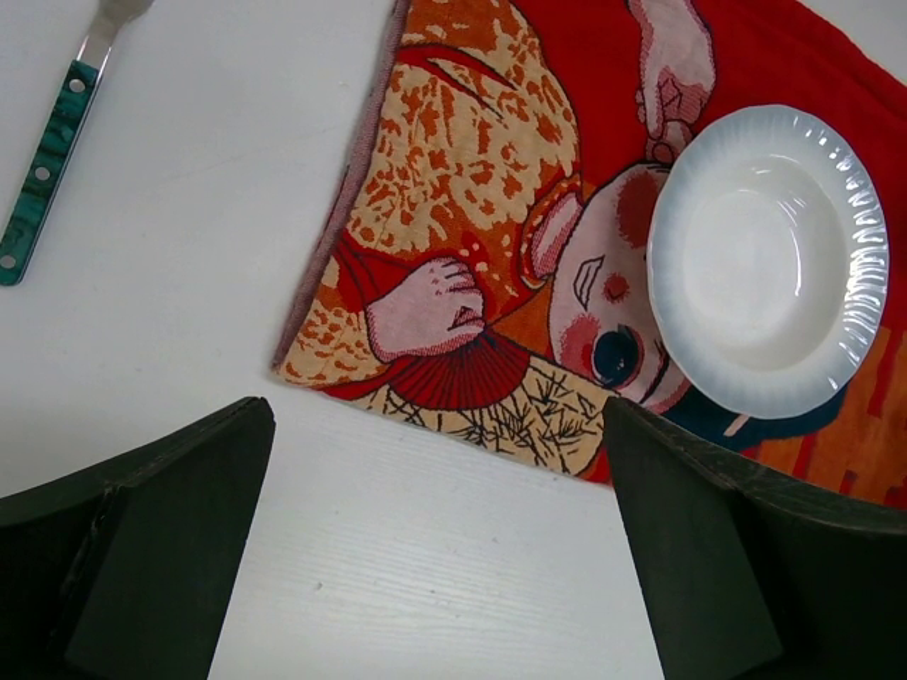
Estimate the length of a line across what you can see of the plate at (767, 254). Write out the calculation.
True span ≈ 20.4 cm
Opposite edges: (768, 106), (768, 418)
Span in the image = 418 - 106 = 312 px
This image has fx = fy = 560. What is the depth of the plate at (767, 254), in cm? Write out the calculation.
Depth = focal length · true span / span in the image = 560 · 20.4 / 312 = 36.6 cm
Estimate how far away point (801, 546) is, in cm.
6.5
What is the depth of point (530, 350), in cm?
35.2
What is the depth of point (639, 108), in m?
0.370
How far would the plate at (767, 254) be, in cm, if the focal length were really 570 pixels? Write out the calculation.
Depth = focal length · true span / span in the image = 570 · 20.4 / 312 = 37.3 cm
